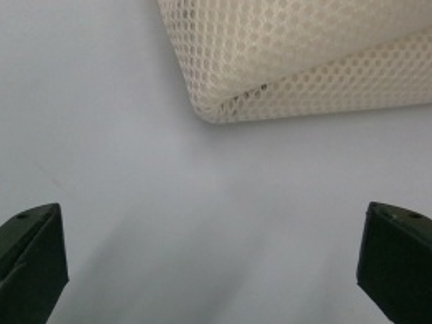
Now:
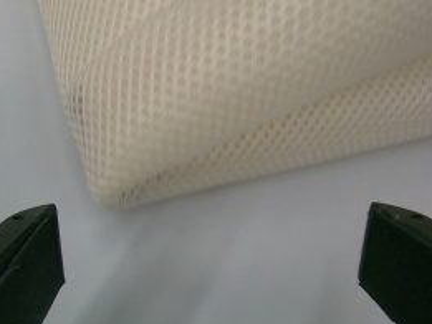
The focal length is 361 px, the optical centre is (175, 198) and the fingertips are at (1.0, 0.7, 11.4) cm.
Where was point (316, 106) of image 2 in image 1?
[406, 41]
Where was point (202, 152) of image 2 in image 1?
[303, 72]
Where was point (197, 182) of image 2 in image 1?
[293, 106]
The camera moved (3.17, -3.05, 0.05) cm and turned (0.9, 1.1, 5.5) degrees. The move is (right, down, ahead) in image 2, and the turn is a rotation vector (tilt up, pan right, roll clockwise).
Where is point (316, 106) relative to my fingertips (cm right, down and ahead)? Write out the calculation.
Same point in image 1: (406, 41)
Lens distortion: small
Corrected for the turn = (406, 41) rotated by (-0.9, -1.1, -5.5) degrees = (379, 29)
Shift in y = 29 - 106 = -77 px
Pixels from centre = 29 - 198 = -169 px
Depth = (focal length · move down - pixels from centre · move ahead) / shift = (361 · (-3.05) - (-169) · 0.05) / (-77) = (-1101.05 - (-8.45)) / (-77) = -1092.6 / (-77) = 14.2 cm
Right of the camera = (x - centre x) · depth / focal length = (316 - 175) · 14.2 / 361 = 5.5 cm
Down from the camera = (y - centre y) · depth / focal length = (106 - 198) · 14.2 / 361 = -3.6 cm
Offset = (right, down, depth) - fingertips = (5.5, -3.6, 14.2) - (1.0, 0.7, 11.4) = (4.5, -4.3, 2.8) cm
Between the fingers? no
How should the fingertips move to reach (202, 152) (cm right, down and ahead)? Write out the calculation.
Same point in image 1: (303, 72)
Lens distortion: small
Corrected for the turn = (303, 72) rotated by (-0.9, -1.1, -5.5) degrees = (282, 68)
Shift in y = 68 - 152 = -84 px
Pixels from centre = 68 - 198 = -130 px
Depth = (focal length · move down - pixels from centre · move ahead) / shift = (361 · (-3.05) - (-130) · 0.05) / (-84) = (-1101.05 - (-6.5)) / (-84) = -1094.55 / (-84) = 13.0 cm
Right of the camera = (x - centre x) · depth / focal length = (202 - 175) · 13.0 / 361 = 1.0 cm
Down from the camera = (y - centre y) · depth / focal length = (152 - 198) · 13.0 / 361 = -1.7 cm
Offset = (right, down, depth) - fingertips = (1.0, -1.7, 13.0) - (1.0, 0.7, 11.4) = (0.0, -2.4, 1.6) cm
Between the fingers? no
